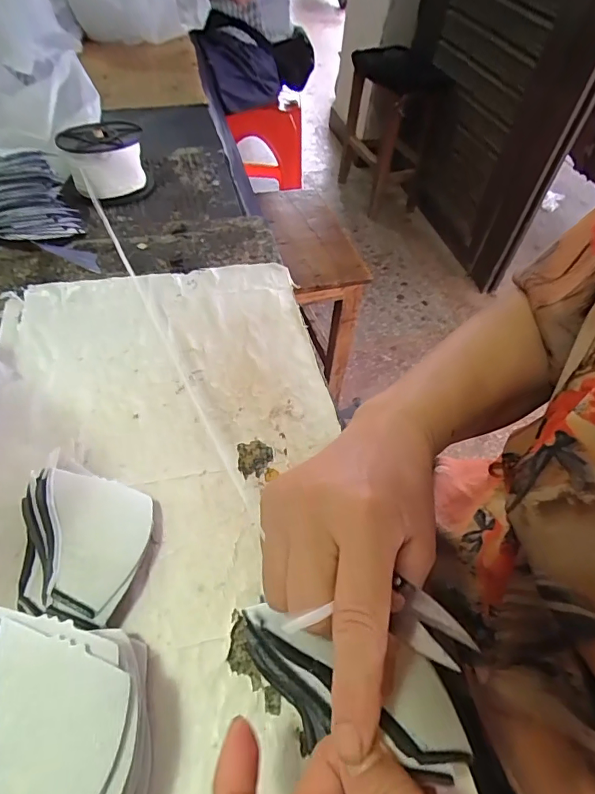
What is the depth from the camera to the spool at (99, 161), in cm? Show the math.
Edge pixels: (55, 144), (140, 144)
Physical span parallel to the image plane: about 9.8 cm
Span in pixels = 140 - 55 = 85 px
Focal length: about 460 px
Depth = focal length * physical span / span in pixels = 460 * 9.8 / 85 = 53.0 cm
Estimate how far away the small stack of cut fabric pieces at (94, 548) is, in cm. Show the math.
Edge pixels: (87, 472), (87, 629)
Physical span parallel to the image plane: about 9.3 cm
Span in pixels = 629 - 472 = 157 px
Depth = focal length * physical span / span in pixels = 460 * 9.3 / 157 = 27.2 cm
